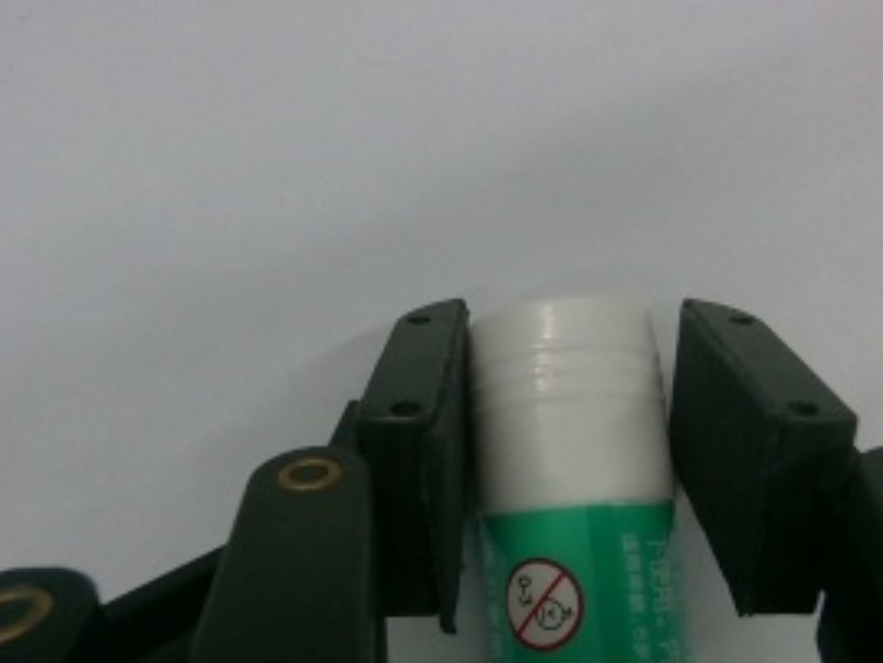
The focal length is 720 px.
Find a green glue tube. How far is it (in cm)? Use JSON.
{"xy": [589, 648], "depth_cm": 7.7}
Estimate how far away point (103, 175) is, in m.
0.118
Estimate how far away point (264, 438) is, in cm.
10.7
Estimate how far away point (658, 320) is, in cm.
11.2
